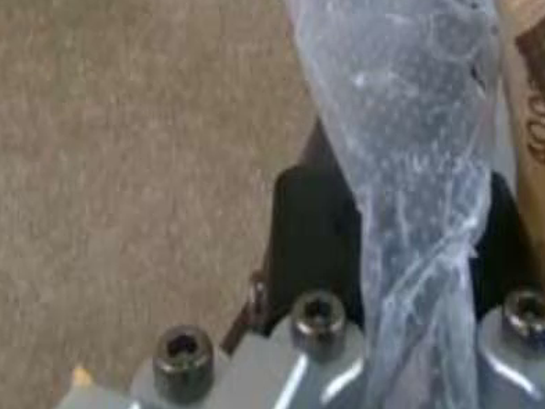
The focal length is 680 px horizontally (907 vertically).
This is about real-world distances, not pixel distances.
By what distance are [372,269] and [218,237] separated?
0.414 metres

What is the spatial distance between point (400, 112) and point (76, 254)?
40.4cm

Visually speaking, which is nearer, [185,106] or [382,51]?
[382,51]

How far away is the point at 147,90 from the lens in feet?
1.807

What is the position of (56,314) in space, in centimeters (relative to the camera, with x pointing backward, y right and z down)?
(-45.3, -14.0, 5.3)

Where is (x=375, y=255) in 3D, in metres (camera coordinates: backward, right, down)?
(-0.099, 0.015, 0.006)

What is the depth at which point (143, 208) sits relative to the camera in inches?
19.81

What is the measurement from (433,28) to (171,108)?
1.518ft

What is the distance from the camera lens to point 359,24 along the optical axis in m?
0.106

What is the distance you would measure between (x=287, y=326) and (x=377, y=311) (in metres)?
0.013

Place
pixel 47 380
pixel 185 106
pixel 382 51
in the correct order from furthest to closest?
pixel 185 106
pixel 47 380
pixel 382 51

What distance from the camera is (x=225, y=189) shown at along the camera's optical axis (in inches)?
20.86

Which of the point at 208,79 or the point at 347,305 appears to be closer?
the point at 347,305

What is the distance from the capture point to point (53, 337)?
446mm

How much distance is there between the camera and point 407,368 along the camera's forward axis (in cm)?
9.2

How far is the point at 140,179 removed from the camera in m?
0.513

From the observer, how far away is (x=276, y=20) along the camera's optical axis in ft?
2.043
